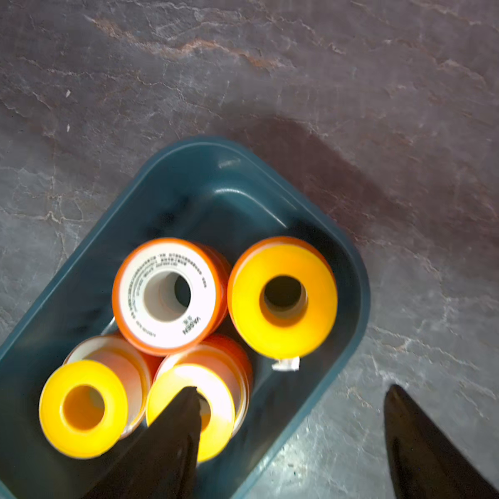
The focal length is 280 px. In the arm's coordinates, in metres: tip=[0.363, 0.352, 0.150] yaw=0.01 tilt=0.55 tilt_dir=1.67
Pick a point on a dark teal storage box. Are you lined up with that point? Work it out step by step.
Dark teal storage box: pixel (206, 194)
Where the gripper would land: (295, 353)
Offset right in the picture: about -0.077 m
Offset up in the picture: about 0.100 m
Picture right, in the arm's axes = (cos(yaw), sin(yaw)) = (cos(0.01), sin(0.01)) = (1.000, 0.010)
Picture up, in the arm's axes = (-sin(yaw), cos(yaw)) = (-0.010, 1.000)
Move = offset right * picture right + offset up * picture up = -0.077 * (1.000, 0.010) + 0.100 * (-0.010, 1.000) = (-0.078, 0.099) m
Goal = tip + move = (0.363, 0.352) + (-0.078, 0.099) = (0.285, 0.451) m
Distance to move = sqrt((-0.078)^2 + 0.099^2) = 0.126 m
Lined up (within 0.02 m)? 0.126 >= 0.02, so no
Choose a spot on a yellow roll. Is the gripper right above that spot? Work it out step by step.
Yellow roll: pixel (286, 333)
Where the gripper would land: (295, 353)
Offset right in the picture: about -0.006 m
Offset up in the picture: about 0.010 m
Picture right, in the arm's axes = (cos(yaw), sin(yaw)) = (cos(0.01), sin(0.01)) = (1.000, 0.010)
Picture up, in the arm's axes = (-sin(yaw), cos(yaw)) = (-0.010, 1.000)
Move = offset right * picture right + offset up * picture up = -0.006 * (1.000, 0.010) + 0.010 * (-0.010, 1.000) = (-0.006, 0.010) m
Goal = tip + move = (0.363, 0.352) + (-0.006, 0.010) = (0.357, 0.362) m
Distance to move = sqrt((-0.006)^2 + 0.010^2) = 0.012 m
Lined up (within 0.02 m)? 0.012 < 0.02, so yes
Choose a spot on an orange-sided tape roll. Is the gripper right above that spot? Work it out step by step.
Orange-sided tape roll: pixel (164, 326)
Where the gripper would land: (295, 353)
Offset right in the picture: about -0.085 m
Offset up in the picture: about 0.008 m
Picture right, in the arm's axes = (cos(yaw), sin(yaw)) = (cos(0.01), sin(0.01)) = (1.000, 0.010)
Picture up, in the arm's axes = (-sin(yaw), cos(yaw)) = (-0.010, 1.000)
Move = offset right * picture right + offset up * picture up = -0.085 * (1.000, 0.010) + 0.008 * (-0.010, 1.000) = (-0.085, 0.007) m
Goal = tip + move = (0.363, 0.352) + (-0.085, 0.007) = (0.278, 0.359) m
Distance to move = sqrt((-0.085)^2 + 0.007^2) = 0.085 m
Lined up (within 0.02 m)? 0.085 >= 0.02, so no
